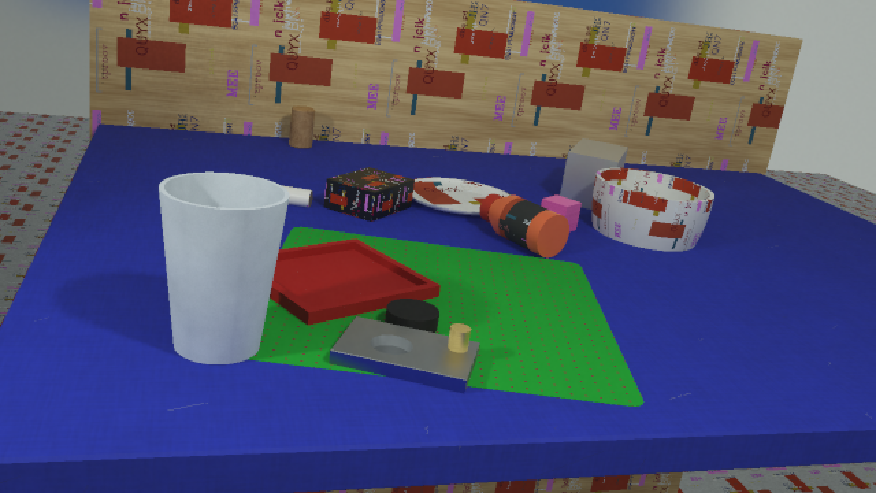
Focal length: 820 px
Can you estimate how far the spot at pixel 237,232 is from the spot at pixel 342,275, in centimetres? about 20.2 cm
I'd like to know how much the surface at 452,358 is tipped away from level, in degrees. about 2°
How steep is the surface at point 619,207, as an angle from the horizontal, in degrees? about 86°
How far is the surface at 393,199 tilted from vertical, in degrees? about 0°
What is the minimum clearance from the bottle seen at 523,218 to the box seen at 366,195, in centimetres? about 8.4 cm
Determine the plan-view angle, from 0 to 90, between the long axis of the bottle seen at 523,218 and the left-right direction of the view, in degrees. about 52°
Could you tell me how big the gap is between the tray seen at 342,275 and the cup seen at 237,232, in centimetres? about 4.1 cm
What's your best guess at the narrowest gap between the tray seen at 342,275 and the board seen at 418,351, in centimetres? about 1.8 cm
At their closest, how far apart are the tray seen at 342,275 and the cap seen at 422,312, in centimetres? about 1.3 cm
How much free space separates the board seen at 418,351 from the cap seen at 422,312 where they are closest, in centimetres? about 0.5 cm
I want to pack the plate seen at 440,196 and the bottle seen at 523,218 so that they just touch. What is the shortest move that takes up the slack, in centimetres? about 1.4 cm
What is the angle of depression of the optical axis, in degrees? about 19°
